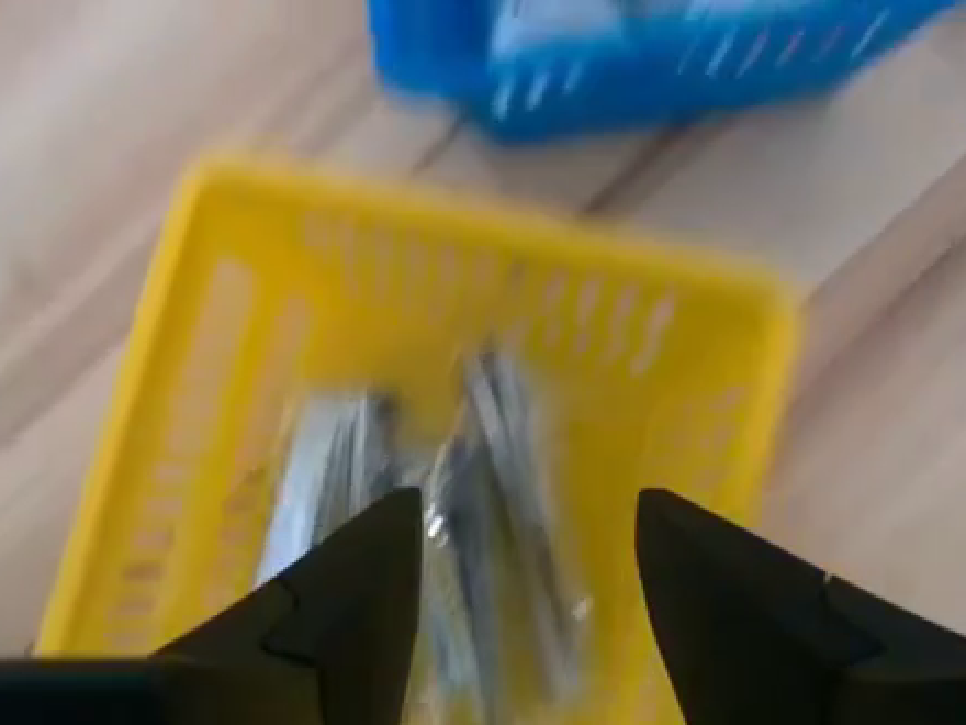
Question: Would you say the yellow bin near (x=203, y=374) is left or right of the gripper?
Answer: left

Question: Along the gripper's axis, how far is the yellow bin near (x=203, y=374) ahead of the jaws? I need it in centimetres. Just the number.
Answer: 4

